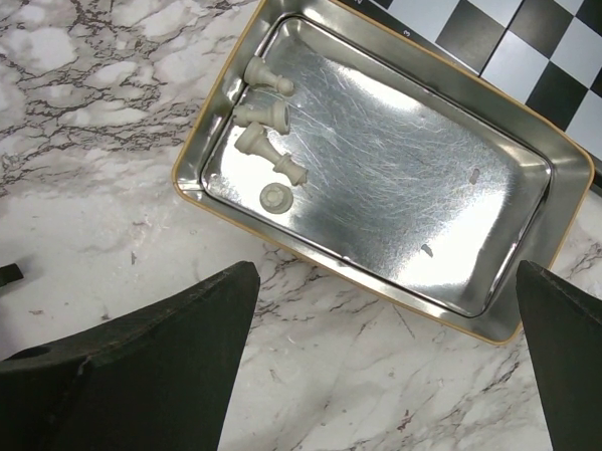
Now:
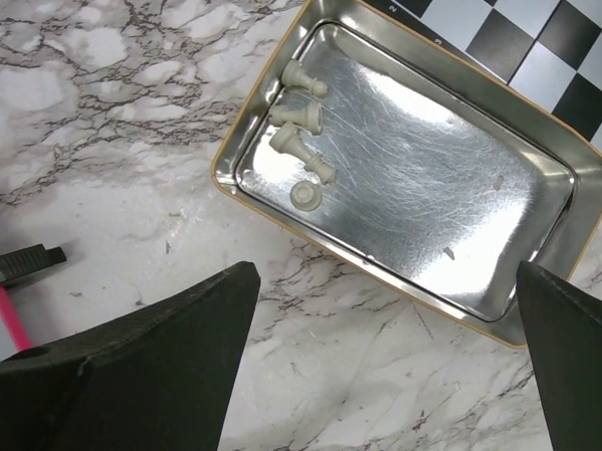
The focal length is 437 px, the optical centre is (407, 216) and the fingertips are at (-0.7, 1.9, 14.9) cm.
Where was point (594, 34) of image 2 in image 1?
[565, 21]
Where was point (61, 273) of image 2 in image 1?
[19, 291]
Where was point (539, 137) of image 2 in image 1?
[513, 128]
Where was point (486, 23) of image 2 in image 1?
[456, 12]
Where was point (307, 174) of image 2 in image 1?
[276, 175]
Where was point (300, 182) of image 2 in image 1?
[269, 184]
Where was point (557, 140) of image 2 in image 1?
[532, 131]
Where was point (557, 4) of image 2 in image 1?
out of view
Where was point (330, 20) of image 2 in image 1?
[292, 14]
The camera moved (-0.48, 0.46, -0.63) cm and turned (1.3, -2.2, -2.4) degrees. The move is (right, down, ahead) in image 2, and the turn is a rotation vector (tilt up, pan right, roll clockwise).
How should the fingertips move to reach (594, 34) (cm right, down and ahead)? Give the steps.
In image 1: (565, 21)
Lens distortion: small
With the camera's turn undone = (565, 21) rotated by (-1.3, 2.2, 2.4) degrees = (591, 37)
Parallax in x = 591 - 594 = -3 px, too small to triangulate
Estimated depth ≈ 26.6 cm
Right of the camera ≈ 11.5 cm
Down from the camera ≈ -11.2 cm
Offset = (right, down, depth) - fingertips = (11.5, -11.2, 26.6) - (-0.7, 1.9, 14.9) = (12.2, -13.1, 11.7) cm
Between the fingers? no
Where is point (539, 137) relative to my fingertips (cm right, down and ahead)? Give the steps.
In image 1: (513, 128)
Lens distortion: small
With the camera's turn undone = (513, 128) rotated by (-1.3, 2.2, 2.4) degrees = (534, 142)
Parallax in x = 534 - 539 = -5 px, too small to triangulate
Estimated depth ≈ 26.3 cm
Right of the camera = (x - centre x) * depth / focal length = (539 - 407) * 26.3 / 437 = 7.9 cm
Down from the camera = (y - centre y) * depth / focal length = (137 - 216) * 26.3 / 437 = -4.8 cm
Offset = (right, down, depth) - fingertips = (7.9, -4.8, 26.3) - (-0.7, 1.9, 14.9) = (8.6, -6.7, 11.4) cm
Between the fingers? no
